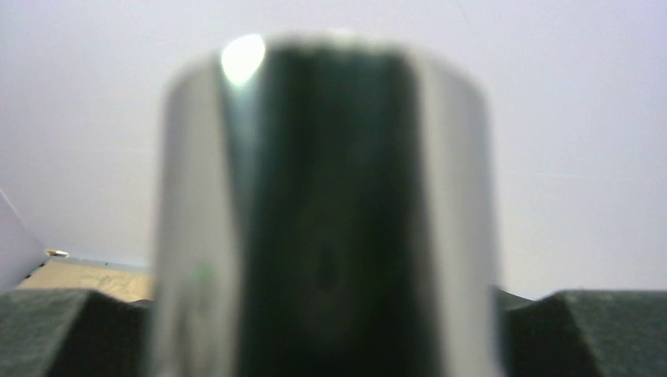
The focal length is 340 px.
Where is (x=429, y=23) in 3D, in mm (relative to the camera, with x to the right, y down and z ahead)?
(92, -175, 347)

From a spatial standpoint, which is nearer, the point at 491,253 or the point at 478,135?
the point at 478,135

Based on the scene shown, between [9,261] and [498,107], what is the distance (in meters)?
0.877

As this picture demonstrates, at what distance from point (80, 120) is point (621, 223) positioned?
2.482ft

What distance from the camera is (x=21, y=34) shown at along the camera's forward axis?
440 millimetres

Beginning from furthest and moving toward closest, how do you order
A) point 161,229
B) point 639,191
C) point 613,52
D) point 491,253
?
point 161,229 → point 491,253 → point 639,191 → point 613,52

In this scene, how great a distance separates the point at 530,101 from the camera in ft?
1.208

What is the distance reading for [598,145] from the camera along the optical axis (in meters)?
0.379

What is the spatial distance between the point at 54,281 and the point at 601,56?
884 mm

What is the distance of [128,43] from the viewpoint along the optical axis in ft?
1.380

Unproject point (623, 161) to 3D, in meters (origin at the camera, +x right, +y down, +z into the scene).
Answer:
(0.321, -0.037, 0.382)

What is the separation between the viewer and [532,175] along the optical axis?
1.355ft

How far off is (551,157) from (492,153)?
66mm

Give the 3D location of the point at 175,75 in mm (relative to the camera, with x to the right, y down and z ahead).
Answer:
(-209, -152, 431)

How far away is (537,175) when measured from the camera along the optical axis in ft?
1.351

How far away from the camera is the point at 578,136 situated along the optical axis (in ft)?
1.240

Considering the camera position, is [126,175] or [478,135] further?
[126,175]

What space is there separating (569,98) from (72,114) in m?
0.651

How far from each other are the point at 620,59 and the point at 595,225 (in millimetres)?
207

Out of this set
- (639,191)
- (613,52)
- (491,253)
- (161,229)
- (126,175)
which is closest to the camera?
(613,52)

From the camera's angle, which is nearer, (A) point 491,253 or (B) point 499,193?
(B) point 499,193

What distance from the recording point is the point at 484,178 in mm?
429

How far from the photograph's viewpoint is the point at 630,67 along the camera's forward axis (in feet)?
1.089
